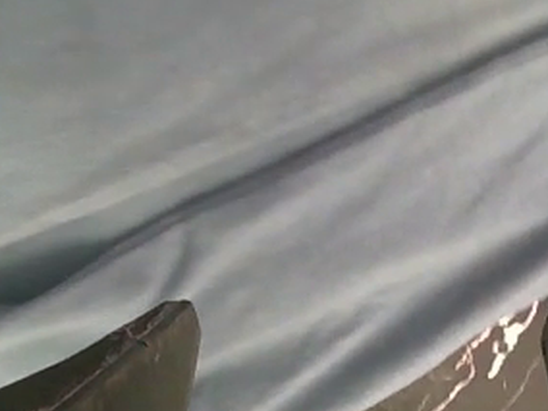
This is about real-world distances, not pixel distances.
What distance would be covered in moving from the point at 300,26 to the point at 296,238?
0.066 meters

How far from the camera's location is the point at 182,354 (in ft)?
0.456

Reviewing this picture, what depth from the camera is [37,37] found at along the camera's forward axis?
18.1cm

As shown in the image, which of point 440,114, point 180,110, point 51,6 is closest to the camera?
point 51,6

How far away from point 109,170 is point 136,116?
0.016 metres

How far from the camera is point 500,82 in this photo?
0.763ft

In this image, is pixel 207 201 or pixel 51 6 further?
pixel 207 201

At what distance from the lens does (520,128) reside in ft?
0.803

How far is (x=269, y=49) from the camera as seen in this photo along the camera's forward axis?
201 millimetres

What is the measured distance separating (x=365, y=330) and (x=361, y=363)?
0.051 feet

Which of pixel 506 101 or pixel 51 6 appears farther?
pixel 506 101

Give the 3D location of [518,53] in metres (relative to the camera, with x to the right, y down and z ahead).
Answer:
(0.077, -0.048, 0.230)

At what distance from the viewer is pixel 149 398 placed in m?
0.121

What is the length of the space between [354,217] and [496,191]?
5.5 cm

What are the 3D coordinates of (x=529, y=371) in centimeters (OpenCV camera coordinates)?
(11.1, 7.2, 31.4)

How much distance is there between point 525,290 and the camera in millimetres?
286

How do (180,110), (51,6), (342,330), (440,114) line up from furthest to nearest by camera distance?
(342,330) > (440,114) > (180,110) > (51,6)

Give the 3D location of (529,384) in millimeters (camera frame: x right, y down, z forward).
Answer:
(112, 79, 318)

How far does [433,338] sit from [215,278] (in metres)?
0.097

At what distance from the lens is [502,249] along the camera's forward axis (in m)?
0.270

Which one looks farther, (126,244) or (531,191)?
(531,191)

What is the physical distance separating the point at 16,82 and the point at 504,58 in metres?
0.140

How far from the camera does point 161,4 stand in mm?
187
